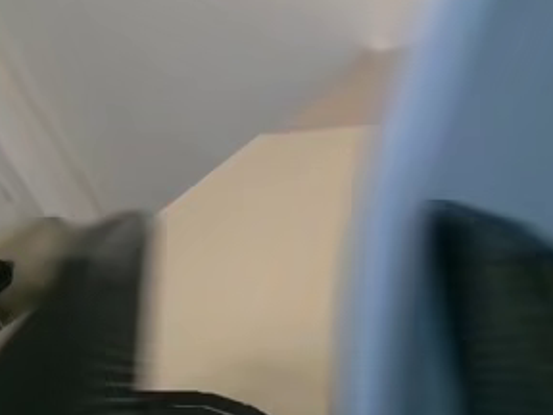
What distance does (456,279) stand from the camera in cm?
8.3

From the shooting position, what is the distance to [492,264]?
0.081m

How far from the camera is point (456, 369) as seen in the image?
8.2 cm

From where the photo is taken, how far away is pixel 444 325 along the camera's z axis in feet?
0.276

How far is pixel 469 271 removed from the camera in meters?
0.082

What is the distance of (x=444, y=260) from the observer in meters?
0.086

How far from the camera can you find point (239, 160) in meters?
0.774

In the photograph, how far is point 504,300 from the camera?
0.078 m
